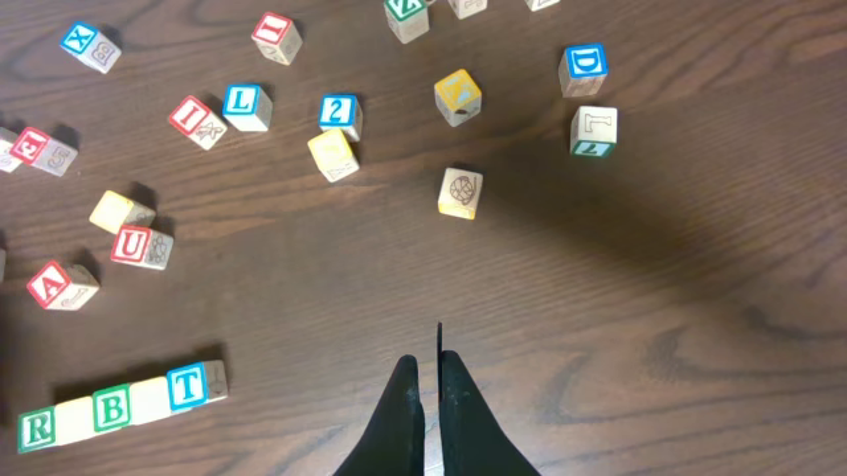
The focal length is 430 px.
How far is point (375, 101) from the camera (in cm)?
39.8
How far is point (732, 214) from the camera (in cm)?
34.8
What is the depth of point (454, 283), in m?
0.353
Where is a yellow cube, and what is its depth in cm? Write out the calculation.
Pixel: (331, 150)
Edge pixels: (322, 133), (344, 176)
Size in the image = √((344 - 322)² + (176 - 133)²) = 48 px
Real size ≈ 3.9 cm
Distance from the camera = focal length × real size / size in the image = 430 × 3.9 / 48 = 34.9 cm
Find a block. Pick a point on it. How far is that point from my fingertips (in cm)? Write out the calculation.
Where the fingertips would meet: pixel (418, 394), depth ≈ 9.5 cm
Block: pixel (195, 120), depth ≈ 37.2 cm
Ahead = object depth - fingertip depth = 37.2 - 9.5 = 27.7 cm
Right of the fingertips ≈ -19.5 cm
Down from the fingertips ≈ -13.6 cm
Distance = √(ahead² + right² + down²) = √(27.7² + (-19.5)² + (-13.6)²) = 36.5 cm
